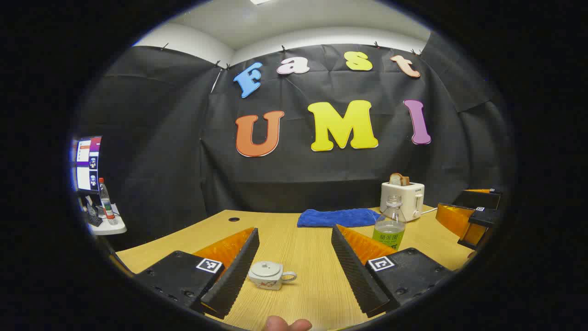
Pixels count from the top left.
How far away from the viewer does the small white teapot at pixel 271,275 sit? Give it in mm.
180 millimetres
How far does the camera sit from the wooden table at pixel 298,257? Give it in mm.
318 millimetres
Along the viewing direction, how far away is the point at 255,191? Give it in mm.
758 millimetres
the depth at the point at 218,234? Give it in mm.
437 millimetres
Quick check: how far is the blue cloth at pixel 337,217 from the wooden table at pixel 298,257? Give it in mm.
280 millimetres
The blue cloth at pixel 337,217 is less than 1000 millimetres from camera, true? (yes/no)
yes
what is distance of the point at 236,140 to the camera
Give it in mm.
827 millimetres
